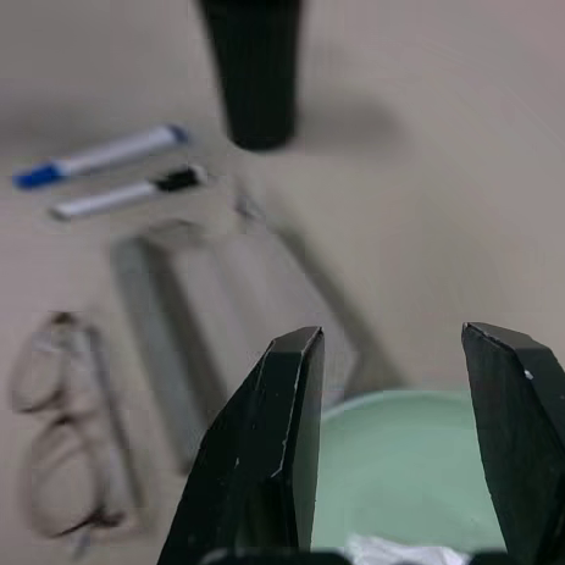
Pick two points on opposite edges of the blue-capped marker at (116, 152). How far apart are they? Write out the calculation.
Actual size ~ 12.7 cm
Edge pixels: (16, 185), (183, 131)
Size in pixels = sqrt((183 - 16)**2 + (185 - 131)**2) = 176 px
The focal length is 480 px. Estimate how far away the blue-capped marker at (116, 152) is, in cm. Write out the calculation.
Distance from the camera = focal length * actual size / size in pixels = 480 * 12.7 / 176 = 34.6 cm
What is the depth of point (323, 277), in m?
0.309
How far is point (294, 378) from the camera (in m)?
0.074
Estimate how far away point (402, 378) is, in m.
0.271
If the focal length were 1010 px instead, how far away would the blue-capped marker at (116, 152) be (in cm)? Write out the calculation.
Distance from the camera = focal length * actual size / size in pixels = 1010 * 12.7 / 176 = 72.9 cm
